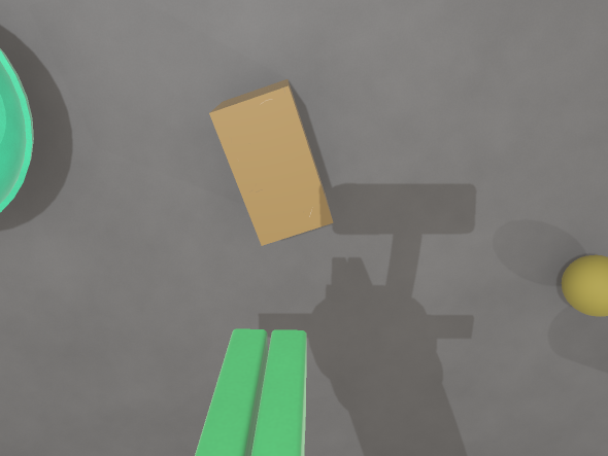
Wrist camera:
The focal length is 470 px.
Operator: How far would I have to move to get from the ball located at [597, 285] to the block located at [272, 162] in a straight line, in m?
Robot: around 0.214 meters
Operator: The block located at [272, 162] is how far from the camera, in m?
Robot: around 0.237 meters
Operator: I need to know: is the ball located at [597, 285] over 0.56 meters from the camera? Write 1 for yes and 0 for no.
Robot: 0
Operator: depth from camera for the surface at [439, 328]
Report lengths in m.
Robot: around 0.338 meters
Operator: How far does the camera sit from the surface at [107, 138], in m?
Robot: around 0.281 meters
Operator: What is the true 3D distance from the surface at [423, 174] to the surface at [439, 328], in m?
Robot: around 0.116 meters
